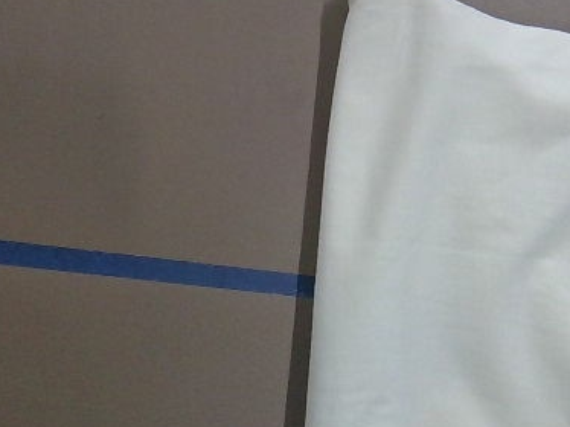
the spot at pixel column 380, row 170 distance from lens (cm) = 34
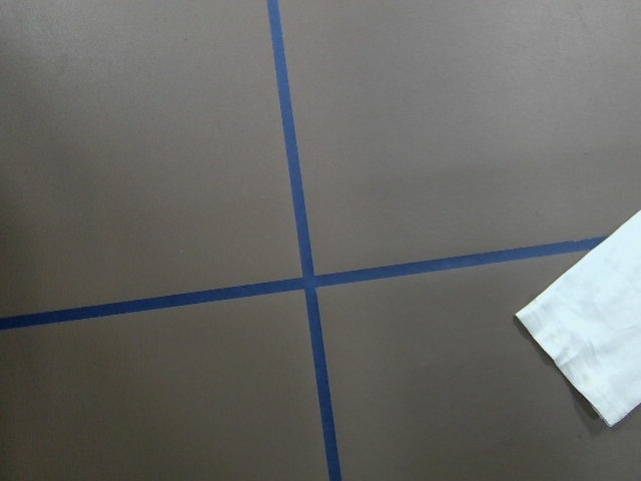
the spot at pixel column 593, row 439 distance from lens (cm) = 39
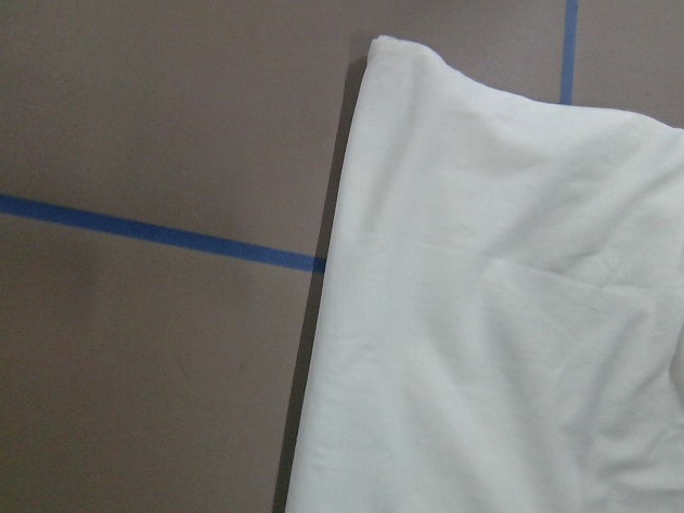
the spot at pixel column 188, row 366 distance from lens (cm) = 28
